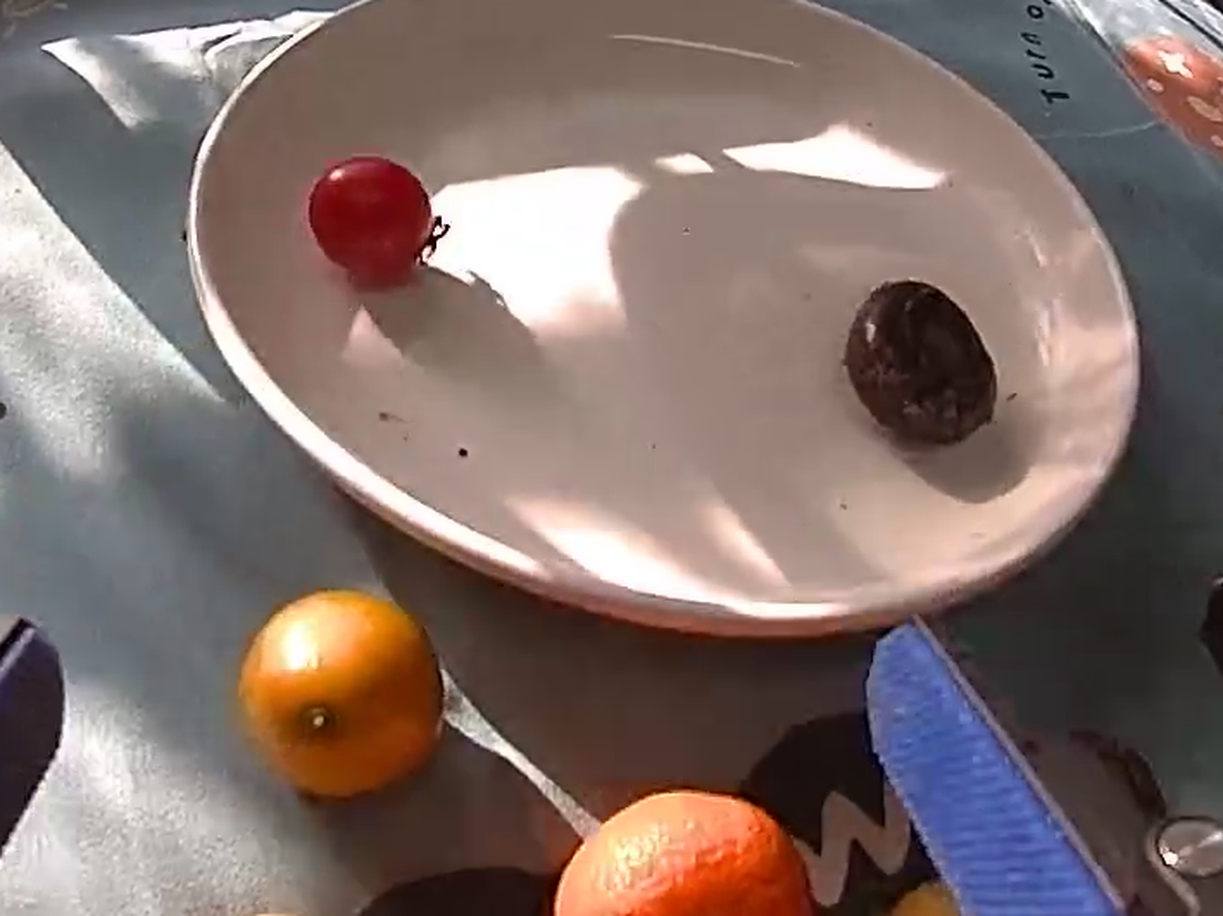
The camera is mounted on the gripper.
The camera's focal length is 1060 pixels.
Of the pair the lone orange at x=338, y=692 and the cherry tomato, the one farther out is the cherry tomato.
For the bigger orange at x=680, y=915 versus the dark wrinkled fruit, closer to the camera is the bigger orange.
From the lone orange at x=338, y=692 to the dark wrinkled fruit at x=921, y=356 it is 160 millimetres.
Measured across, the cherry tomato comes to 35 millimetres.
